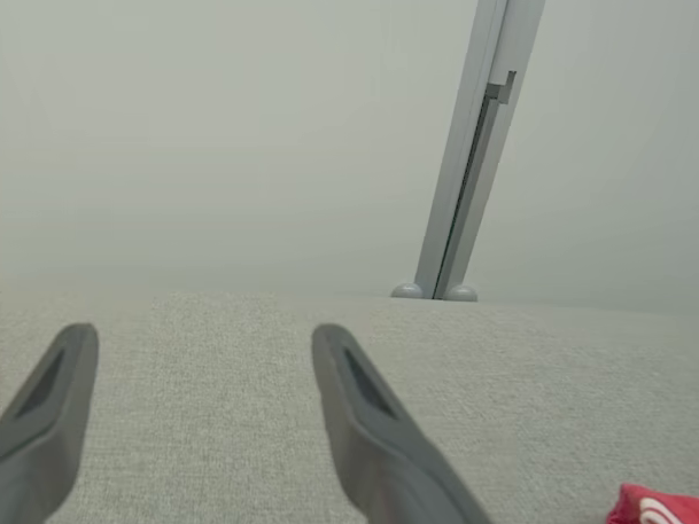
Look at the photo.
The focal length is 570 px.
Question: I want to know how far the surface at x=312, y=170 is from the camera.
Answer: 0.678m

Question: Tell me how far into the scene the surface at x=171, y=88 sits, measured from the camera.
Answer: 0.612m

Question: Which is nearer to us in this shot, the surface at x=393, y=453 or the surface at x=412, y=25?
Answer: the surface at x=393, y=453

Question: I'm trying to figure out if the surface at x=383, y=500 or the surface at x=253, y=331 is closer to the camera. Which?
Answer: the surface at x=383, y=500

